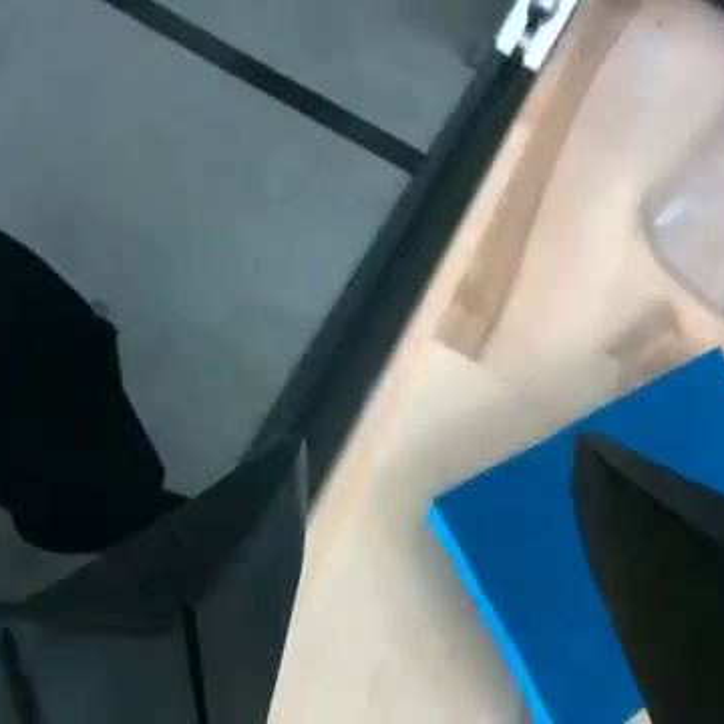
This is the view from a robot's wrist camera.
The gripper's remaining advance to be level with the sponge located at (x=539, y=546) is 1.4 in.
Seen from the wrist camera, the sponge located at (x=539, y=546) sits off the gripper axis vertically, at 1.6 in down.
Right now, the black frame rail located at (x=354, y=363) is 2.8 in from the gripper tips.
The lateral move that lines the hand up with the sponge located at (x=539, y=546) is 1.0 in right.
